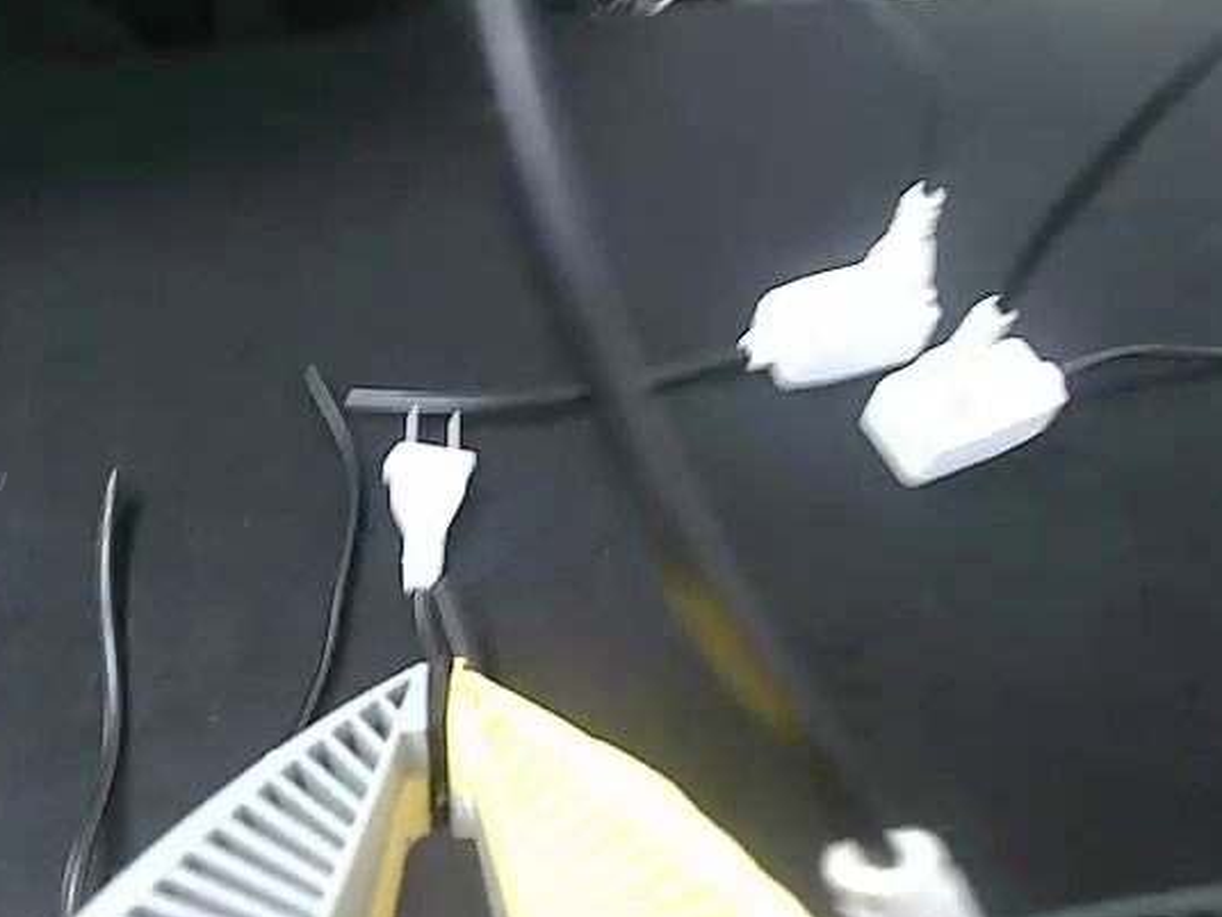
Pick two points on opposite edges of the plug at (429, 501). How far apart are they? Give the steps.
Real size ≈ 2.0 cm
Edges: (388, 489), (458, 510)
Size in the image = √((458 - 388)² + (510 - 489)²) = 73 px
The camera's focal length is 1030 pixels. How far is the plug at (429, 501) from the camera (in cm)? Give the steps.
Depth = focal length × real size / size in the image = 1030 × 2.0 / 73 = 28.2 cm
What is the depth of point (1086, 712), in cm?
27.6
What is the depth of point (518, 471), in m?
0.304
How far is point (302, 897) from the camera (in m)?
0.087
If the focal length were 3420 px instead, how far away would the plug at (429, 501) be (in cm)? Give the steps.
Depth = focal length × real size / size in the image = 3420 × 2.0 / 73 = 93.7 cm
